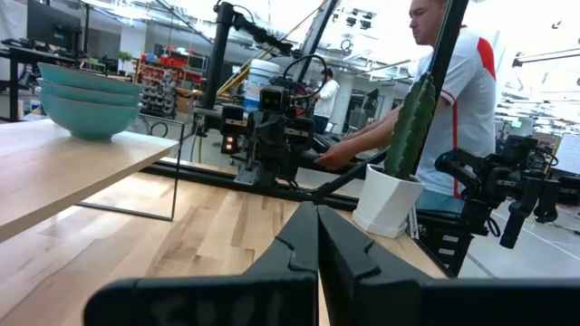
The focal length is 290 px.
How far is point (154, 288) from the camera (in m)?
0.035
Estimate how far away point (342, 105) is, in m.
5.055
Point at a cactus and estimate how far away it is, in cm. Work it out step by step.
Pixel: (411, 126)
Edge pixels: (397, 121), (427, 130)
Apparent span = √((427 − 397)² + (130 − 121)²) = 31 px
Real span ≈ 7.7 cm
Depth = focal length × real span / apparent span = 290 × 7.7 / 31 = 72.0 cm
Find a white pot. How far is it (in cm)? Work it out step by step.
Pixel: (390, 196)
Edge pixels: (360, 195), (411, 209)
Apparent span = √((411 − 360)² + (209 − 195)²) = 53 px
Real span ≈ 13.3 cm
Depth = focal length × real span / apparent span = 290 × 13.3 / 53 = 72.8 cm
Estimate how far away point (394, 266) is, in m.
0.063
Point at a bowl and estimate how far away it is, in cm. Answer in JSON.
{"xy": [93, 120], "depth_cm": 38.7}
